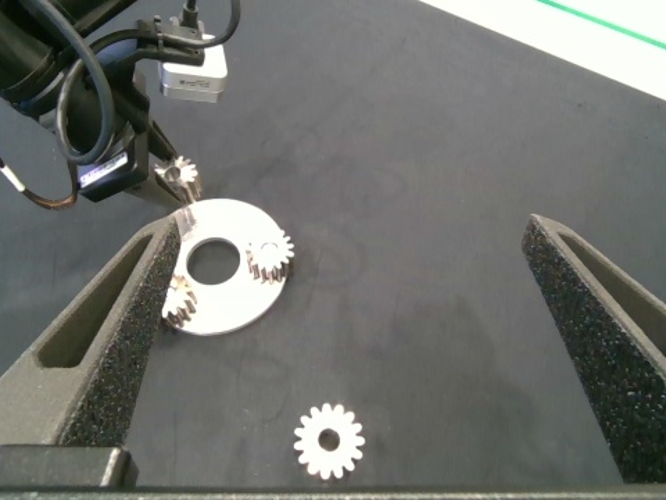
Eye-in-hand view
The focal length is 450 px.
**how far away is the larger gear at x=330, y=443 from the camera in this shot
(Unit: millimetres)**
343 mm

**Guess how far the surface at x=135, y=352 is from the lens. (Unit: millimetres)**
92 mm

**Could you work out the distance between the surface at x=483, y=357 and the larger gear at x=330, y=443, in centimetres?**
15.0 cm

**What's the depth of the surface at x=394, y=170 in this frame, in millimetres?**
486 mm

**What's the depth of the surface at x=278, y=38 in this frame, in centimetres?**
58.7 cm

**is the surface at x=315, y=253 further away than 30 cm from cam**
Yes

